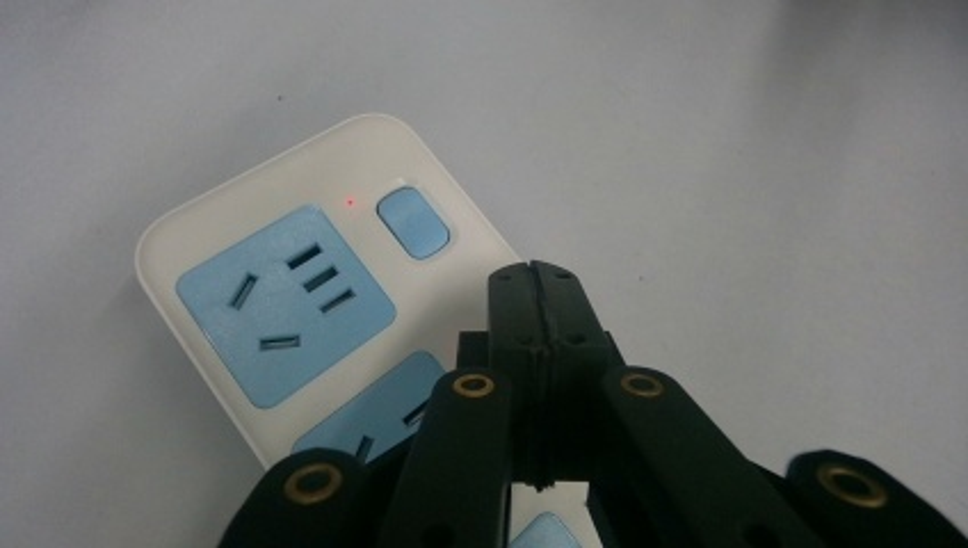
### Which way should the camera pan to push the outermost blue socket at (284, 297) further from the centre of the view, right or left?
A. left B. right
B

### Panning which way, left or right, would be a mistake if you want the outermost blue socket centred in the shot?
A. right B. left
A

